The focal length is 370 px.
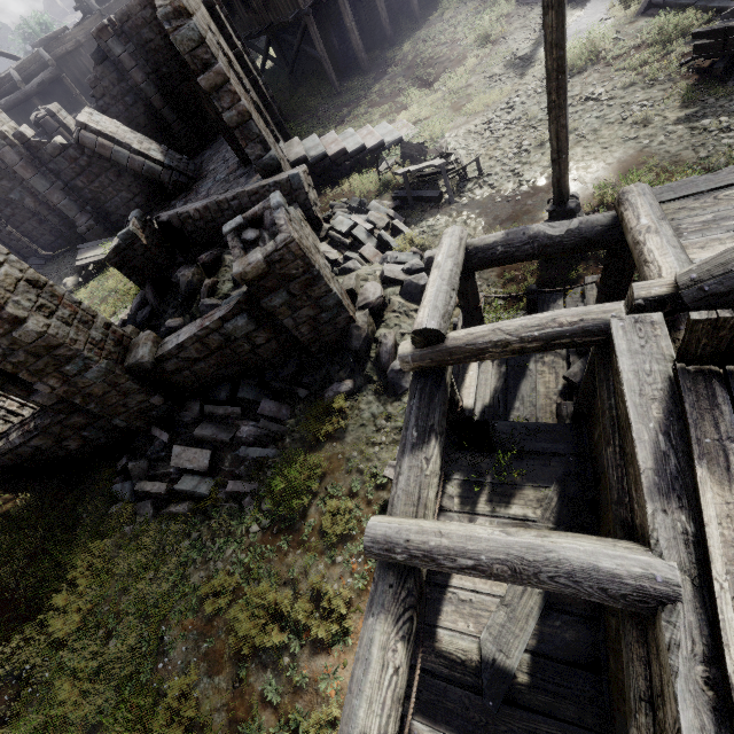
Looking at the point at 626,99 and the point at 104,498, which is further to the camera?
the point at 626,99

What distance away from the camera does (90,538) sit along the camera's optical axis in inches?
314

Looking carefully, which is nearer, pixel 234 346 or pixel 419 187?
pixel 234 346

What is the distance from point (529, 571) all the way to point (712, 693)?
1.02m

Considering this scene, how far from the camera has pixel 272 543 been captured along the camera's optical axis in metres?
6.82

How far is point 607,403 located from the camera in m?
3.41

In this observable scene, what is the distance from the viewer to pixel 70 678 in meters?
6.40

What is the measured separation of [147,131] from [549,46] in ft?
74.5

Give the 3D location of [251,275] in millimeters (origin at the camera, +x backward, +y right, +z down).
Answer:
(-6770, -2126, -1682)

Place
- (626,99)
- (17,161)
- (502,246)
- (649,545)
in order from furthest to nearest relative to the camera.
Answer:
(17,161), (626,99), (502,246), (649,545)

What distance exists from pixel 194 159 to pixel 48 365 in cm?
1801

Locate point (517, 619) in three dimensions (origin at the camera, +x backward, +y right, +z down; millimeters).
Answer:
(-4789, 1968, 3300)

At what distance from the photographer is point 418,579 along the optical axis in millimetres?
3725

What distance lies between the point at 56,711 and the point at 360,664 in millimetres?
6542

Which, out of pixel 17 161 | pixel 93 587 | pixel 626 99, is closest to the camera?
pixel 93 587

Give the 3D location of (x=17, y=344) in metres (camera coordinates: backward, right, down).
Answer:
(-6.62, -6.30, -0.40)

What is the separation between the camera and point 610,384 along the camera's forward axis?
3.44 m

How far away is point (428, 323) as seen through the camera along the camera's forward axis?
163 inches

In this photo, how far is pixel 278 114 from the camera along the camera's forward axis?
17.0 metres

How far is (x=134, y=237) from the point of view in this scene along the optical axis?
1046 cm

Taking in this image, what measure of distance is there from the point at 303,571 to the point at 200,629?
1.99 m

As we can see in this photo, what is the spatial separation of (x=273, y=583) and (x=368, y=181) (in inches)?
517

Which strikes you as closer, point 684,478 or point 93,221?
point 684,478
